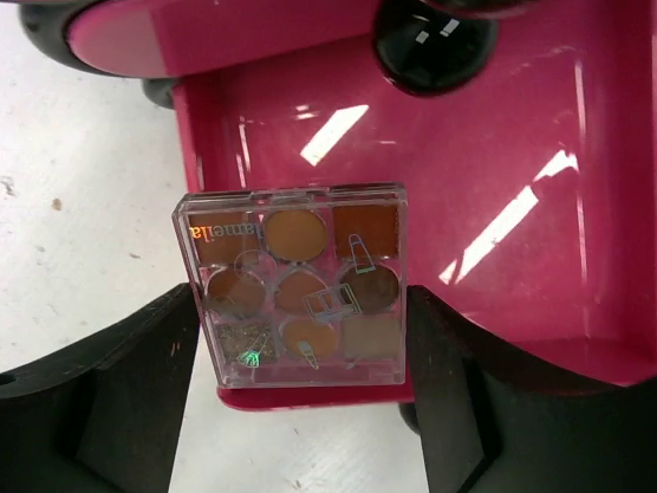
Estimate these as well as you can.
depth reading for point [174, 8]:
10.2 cm
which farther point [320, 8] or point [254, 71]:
point [254, 71]
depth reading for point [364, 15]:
12.7 cm
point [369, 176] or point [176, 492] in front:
point [369, 176]
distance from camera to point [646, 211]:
17.2 cm
